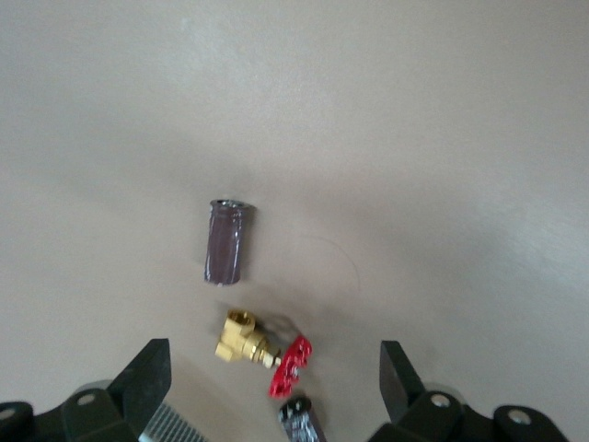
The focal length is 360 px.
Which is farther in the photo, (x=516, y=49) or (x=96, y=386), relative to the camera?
(x=96, y=386)

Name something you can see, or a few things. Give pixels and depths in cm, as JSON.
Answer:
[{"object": "capacitor", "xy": [227, 241], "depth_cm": 26.4}, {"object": "brass valve", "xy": [262, 352], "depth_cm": 28.1}]

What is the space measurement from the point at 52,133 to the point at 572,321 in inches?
17.28

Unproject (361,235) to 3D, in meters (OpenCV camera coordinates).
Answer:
(0.050, 0.008, 0.278)

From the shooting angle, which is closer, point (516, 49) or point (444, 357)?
point (516, 49)

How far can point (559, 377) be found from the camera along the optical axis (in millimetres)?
283

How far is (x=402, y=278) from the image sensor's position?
0.923 ft

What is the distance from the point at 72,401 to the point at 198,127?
213 mm

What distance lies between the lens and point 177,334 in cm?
31.4

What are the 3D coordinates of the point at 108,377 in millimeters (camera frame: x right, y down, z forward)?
(-178, 143, 332)

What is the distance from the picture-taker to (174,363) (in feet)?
1.053

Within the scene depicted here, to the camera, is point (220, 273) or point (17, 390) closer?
point (220, 273)

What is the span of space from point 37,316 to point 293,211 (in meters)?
0.259

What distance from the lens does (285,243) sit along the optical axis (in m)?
0.286

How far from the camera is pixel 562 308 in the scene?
0.893 ft

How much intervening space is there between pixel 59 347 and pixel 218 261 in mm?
196

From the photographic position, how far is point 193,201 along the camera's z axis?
0.287 meters

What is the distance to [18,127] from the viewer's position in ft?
0.952
